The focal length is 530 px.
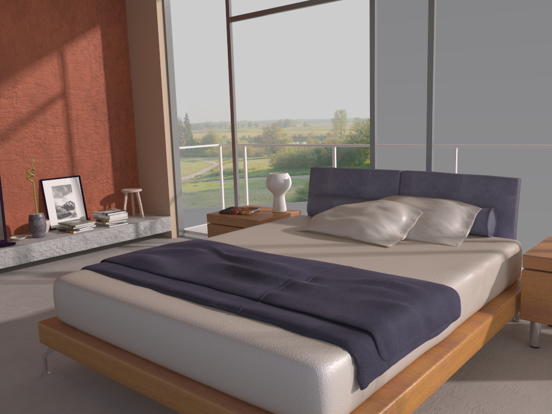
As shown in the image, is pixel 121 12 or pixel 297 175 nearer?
pixel 121 12

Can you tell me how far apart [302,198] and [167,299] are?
21.8m

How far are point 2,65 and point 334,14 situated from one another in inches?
781

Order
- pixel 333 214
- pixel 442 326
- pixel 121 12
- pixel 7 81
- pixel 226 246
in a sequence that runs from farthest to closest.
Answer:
pixel 121 12
pixel 7 81
pixel 333 214
pixel 226 246
pixel 442 326

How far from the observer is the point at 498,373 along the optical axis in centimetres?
284

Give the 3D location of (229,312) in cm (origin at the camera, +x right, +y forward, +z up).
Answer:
(-20, 226, -45)

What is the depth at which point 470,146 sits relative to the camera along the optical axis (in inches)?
190

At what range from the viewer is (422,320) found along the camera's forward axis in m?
2.20

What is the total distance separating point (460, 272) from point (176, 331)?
1.46 m

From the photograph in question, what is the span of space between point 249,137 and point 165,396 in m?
21.4

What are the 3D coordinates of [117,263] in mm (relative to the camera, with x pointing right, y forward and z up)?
(-909, 3063, -322)

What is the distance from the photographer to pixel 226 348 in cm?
202

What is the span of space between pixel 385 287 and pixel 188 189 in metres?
21.3

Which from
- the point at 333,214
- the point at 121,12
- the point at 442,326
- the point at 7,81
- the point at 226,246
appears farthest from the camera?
the point at 121,12

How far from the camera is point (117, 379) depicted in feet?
8.13

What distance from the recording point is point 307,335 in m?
1.99

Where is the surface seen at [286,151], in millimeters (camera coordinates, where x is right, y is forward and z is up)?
(467, 23727, 2458)

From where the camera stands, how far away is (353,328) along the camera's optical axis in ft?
6.65

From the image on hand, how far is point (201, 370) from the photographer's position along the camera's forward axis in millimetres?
2124

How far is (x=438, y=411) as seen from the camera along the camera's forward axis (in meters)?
2.49

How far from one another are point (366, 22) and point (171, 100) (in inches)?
759

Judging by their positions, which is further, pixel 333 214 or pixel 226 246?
pixel 333 214
